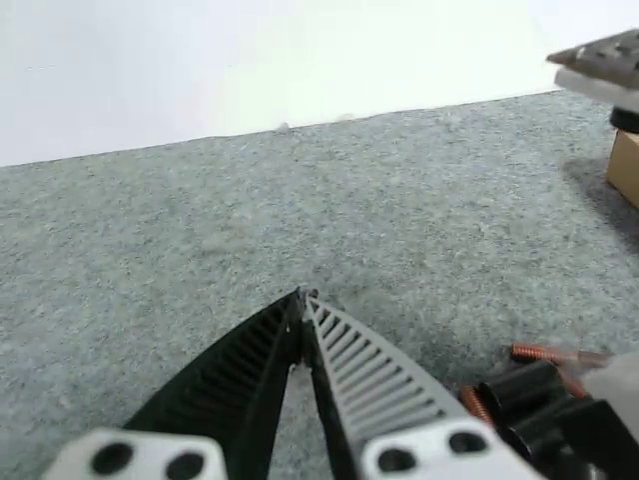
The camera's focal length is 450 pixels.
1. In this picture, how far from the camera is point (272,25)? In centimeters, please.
approximately 39.8 centimeters
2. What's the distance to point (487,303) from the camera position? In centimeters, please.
approximately 25.5 centimeters
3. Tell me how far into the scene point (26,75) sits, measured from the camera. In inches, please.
approximately 16.5 inches
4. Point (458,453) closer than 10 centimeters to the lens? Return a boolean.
true
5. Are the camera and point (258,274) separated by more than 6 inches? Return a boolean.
true
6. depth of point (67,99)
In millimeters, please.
approximately 435 millimeters
